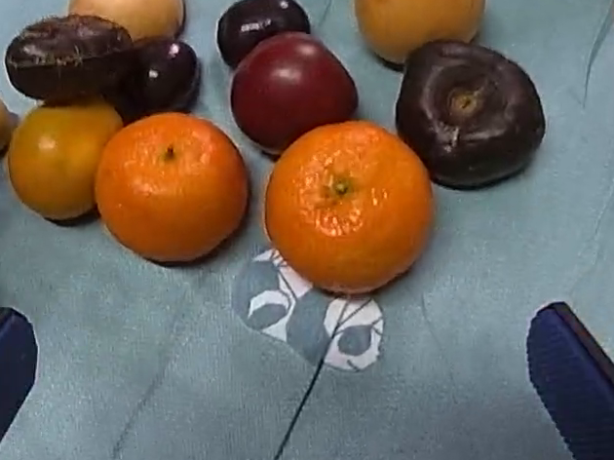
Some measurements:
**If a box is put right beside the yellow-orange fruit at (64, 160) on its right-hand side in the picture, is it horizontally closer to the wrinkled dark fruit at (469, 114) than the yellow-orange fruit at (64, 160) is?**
yes

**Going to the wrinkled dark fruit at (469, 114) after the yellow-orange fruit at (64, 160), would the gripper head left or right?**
right

